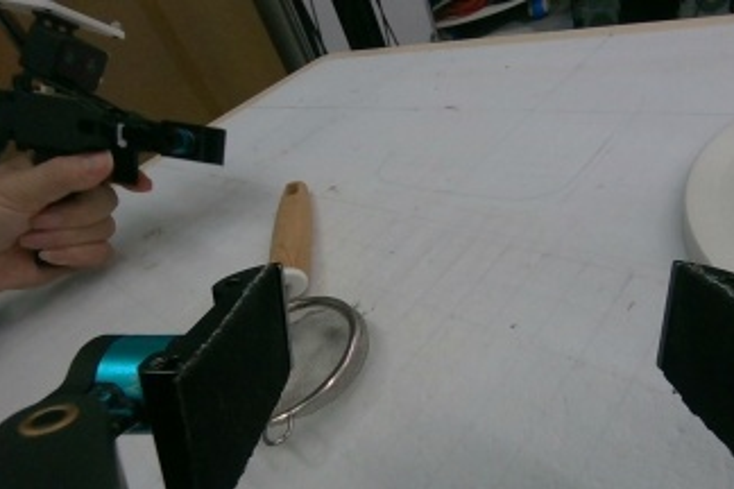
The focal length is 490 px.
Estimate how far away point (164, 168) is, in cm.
51.4
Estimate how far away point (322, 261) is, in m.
0.28
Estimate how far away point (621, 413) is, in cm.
15.3
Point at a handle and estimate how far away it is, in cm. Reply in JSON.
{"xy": [291, 241], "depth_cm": 26.9}
